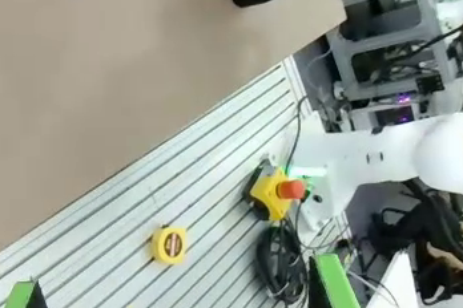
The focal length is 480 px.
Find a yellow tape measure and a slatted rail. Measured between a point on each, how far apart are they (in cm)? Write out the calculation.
Yellow tape measure: at (169, 244), depth ≈ 75.6 cm
Slatted rail: at (141, 268), depth ≈ 73.3 cm
Gap across the image ≈ 5.5 cm
Depth gap = 75.6 - 73.3 = 2.3 cm
Straight-line distance = √(gap across the image² + depth gap²) = √(5.5² + 2.3²) = 6.0 cm
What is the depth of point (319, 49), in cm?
284.5
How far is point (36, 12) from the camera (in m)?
0.49
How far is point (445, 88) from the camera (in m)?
2.38
